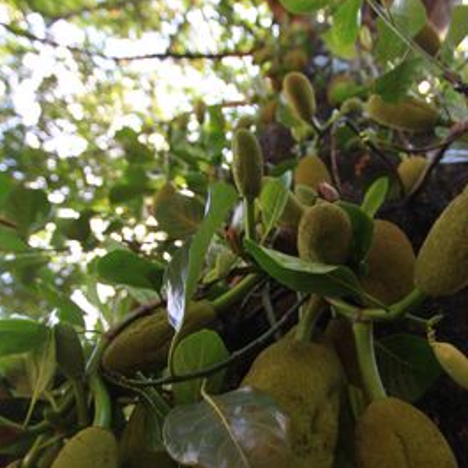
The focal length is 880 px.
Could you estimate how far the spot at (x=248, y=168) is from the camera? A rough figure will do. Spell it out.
One hundred centimetres

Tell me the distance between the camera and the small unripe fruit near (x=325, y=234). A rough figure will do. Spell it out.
Eighty-eight centimetres

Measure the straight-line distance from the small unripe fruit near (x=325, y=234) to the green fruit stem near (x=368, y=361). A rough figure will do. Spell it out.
Fourteen centimetres

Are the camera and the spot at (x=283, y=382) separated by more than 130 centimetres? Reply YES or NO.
NO

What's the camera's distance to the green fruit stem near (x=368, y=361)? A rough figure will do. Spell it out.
Ninety-one centimetres

